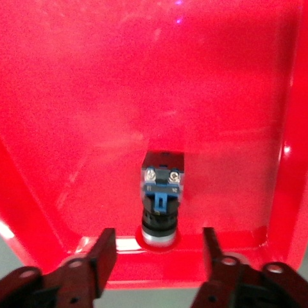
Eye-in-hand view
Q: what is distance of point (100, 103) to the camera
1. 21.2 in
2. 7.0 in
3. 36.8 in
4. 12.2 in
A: 2
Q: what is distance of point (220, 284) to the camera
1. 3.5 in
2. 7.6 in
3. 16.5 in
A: 1
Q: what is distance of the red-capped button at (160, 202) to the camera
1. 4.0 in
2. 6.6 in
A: 2
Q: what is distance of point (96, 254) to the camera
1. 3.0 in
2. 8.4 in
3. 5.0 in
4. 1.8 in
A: 3
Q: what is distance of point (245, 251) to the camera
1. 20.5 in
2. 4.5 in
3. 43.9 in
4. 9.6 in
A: 4
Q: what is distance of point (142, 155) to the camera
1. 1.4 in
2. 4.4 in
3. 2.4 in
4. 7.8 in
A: 4
